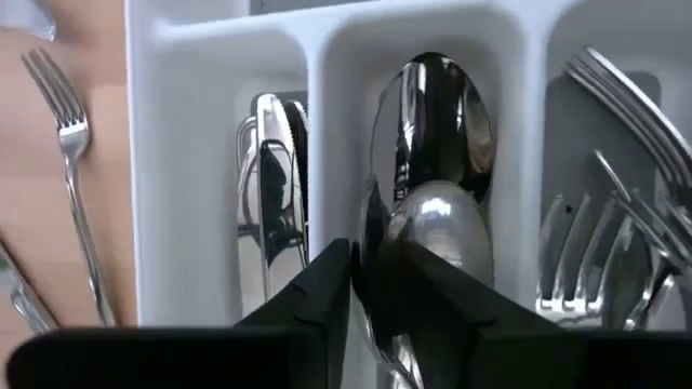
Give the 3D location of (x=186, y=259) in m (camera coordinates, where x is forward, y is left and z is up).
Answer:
(0.130, 0.059, -0.025)

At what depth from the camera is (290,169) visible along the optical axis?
0.137 m

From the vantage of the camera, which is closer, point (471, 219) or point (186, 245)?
point (471, 219)

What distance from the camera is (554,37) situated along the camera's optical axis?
0.089 m

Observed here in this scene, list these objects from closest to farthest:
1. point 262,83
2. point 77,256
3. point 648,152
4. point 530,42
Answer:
point 530,42
point 648,152
point 262,83
point 77,256

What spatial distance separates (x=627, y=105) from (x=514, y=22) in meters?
0.057

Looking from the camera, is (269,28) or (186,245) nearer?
(269,28)

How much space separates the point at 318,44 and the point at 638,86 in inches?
4.18

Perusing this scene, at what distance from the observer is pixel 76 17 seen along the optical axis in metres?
0.182

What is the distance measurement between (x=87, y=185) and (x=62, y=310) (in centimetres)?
7.4

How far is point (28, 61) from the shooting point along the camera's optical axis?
192 millimetres

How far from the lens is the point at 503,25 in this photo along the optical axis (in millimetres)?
91

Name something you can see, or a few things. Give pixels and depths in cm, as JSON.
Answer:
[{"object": "top spoon", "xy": [439, 226], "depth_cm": 10.3}, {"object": "fork", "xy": [70, 162], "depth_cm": 18.6}]

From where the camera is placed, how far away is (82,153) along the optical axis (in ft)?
0.608

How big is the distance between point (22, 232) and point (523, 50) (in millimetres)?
265

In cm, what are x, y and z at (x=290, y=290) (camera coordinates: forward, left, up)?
(7.1, 1.1, -1.9)

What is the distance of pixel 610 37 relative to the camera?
10.2 cm

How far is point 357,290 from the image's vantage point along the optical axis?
0.107 meters
